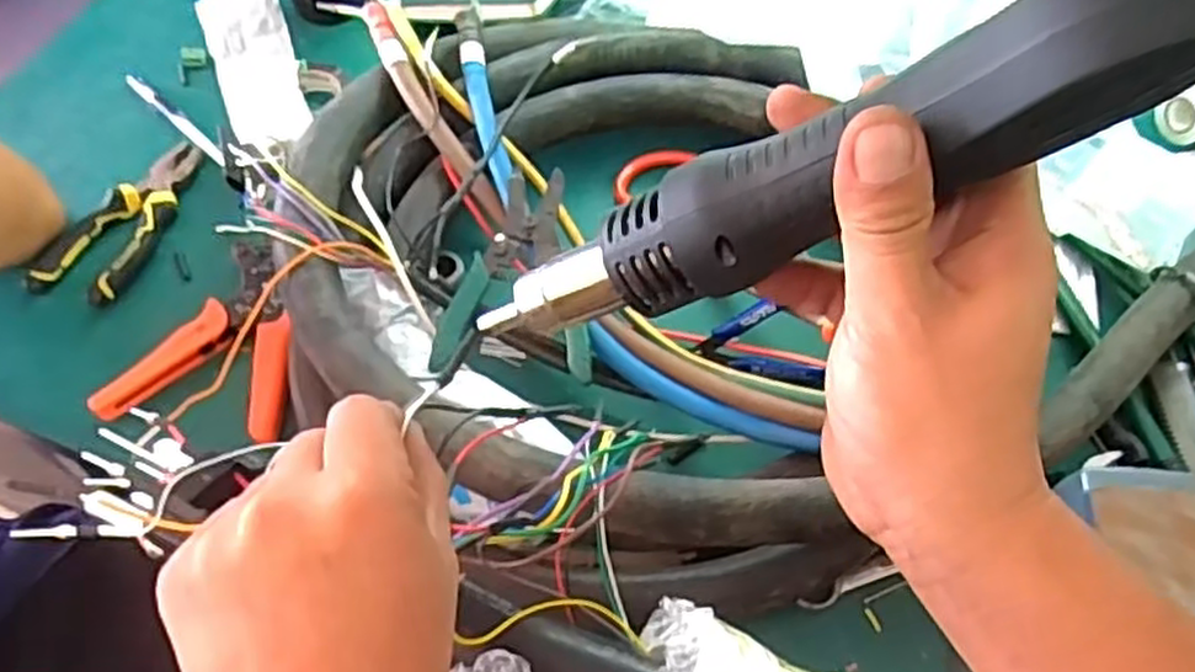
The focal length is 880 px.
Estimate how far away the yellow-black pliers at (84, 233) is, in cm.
69.3
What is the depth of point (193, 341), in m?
0.64
